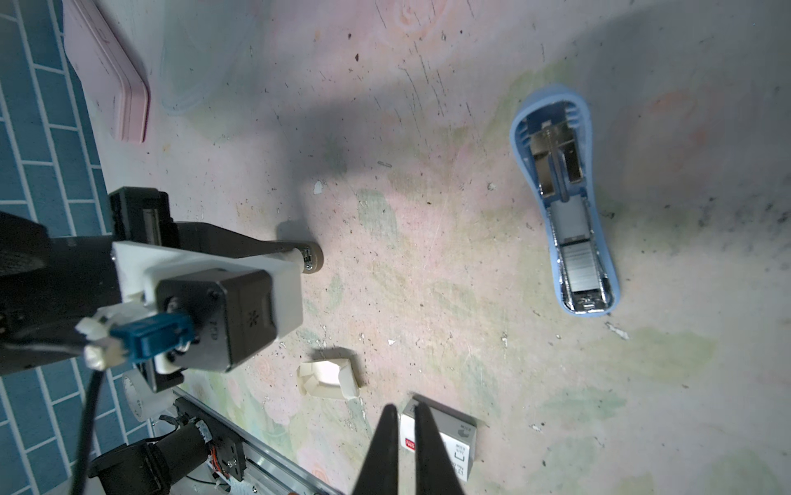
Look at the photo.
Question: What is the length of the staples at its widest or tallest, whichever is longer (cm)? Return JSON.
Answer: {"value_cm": 2.2}

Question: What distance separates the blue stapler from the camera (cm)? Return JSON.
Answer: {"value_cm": 13.6}

